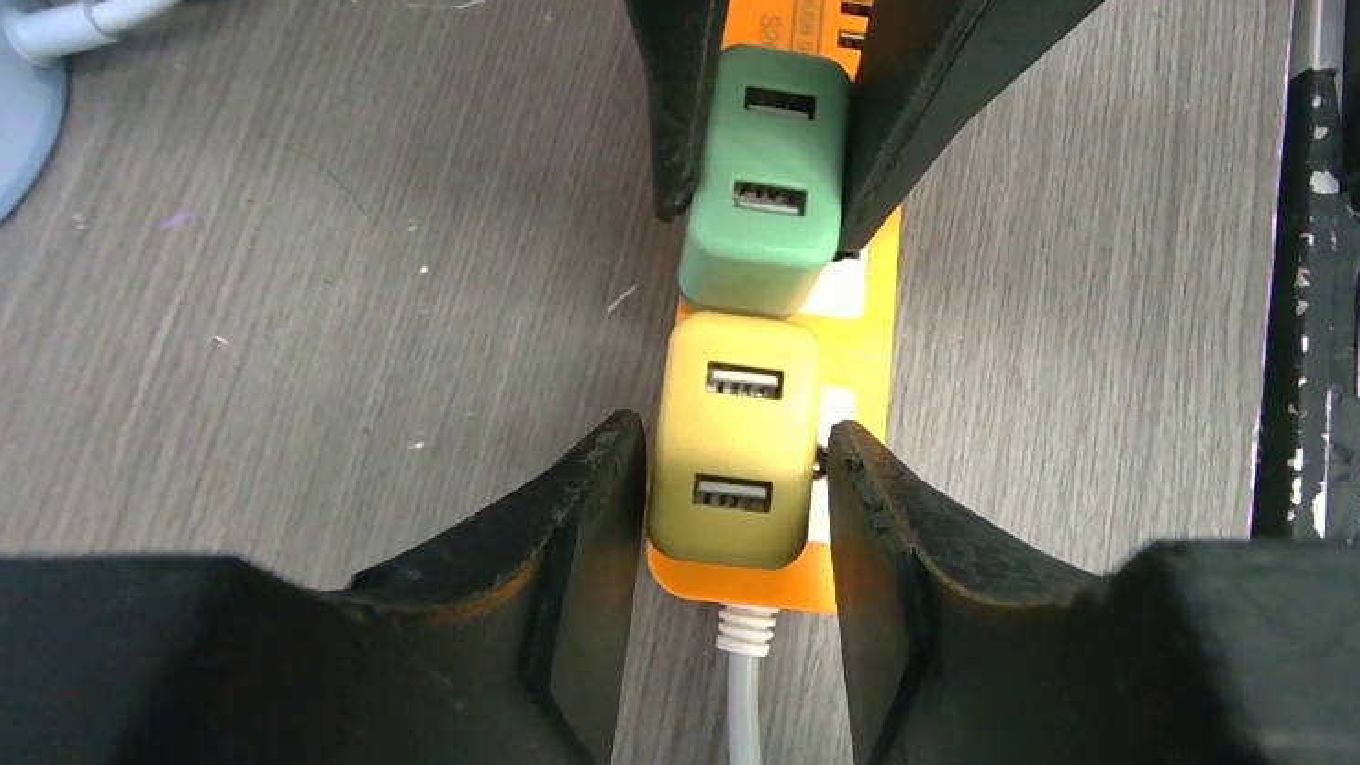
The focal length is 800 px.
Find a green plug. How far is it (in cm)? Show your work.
Position in the image: (760, 246)
Endpoints: (702, 171), (839, 195)
Size in the image = sqrt((839 - 702)^2 + (195 - 171)^2) = 139 px
Physical size ≈ 2.4 cm
Distance from the camera = focal length * physical size / size in the image = 800 * 2.4 / 139 = 13.8 cm
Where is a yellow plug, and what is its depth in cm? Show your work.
Position in the image: (738, 388)
Endpoints: (723, 563), (748, 317)
Size in the image = sqrt((748 - 723)^2 + (563 - 317)^2) = 247 px
Physical size ≈ 3.9 cm
Distance from the camera = focal length * physical size / size in the image = 800 * 3.9 / 247 = 12.6 cm
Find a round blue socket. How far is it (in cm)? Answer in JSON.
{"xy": [15, 87], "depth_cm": 18.7}
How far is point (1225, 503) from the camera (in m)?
0.209
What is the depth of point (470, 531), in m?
0.090
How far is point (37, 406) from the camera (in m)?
0.187
